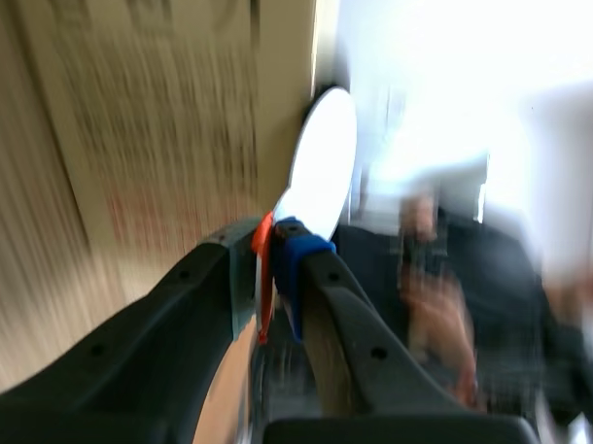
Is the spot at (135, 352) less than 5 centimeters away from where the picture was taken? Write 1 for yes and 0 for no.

0

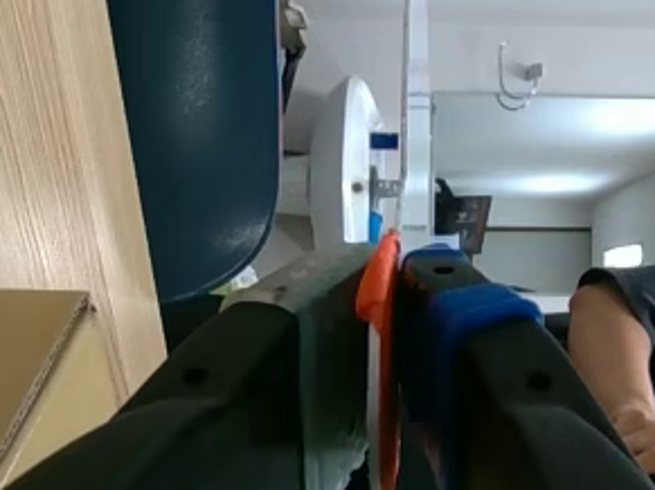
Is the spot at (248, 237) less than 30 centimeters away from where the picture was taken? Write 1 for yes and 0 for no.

0

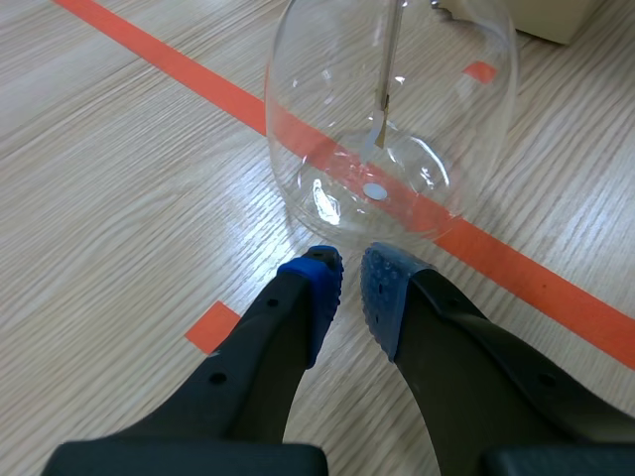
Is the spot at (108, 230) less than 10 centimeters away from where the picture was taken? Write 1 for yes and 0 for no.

0

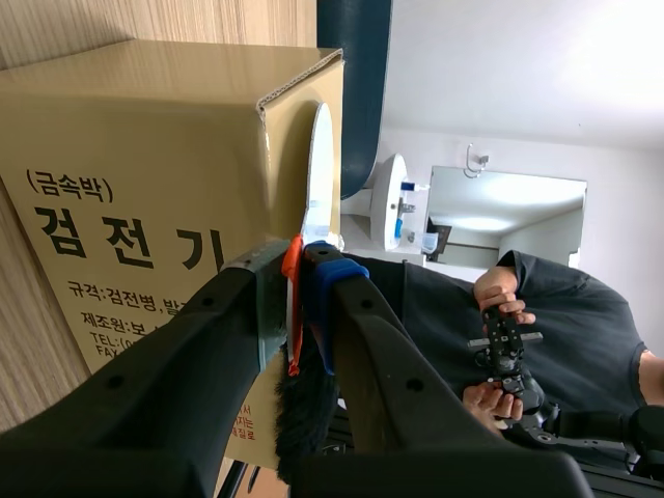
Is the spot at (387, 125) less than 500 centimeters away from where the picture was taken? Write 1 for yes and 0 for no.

1

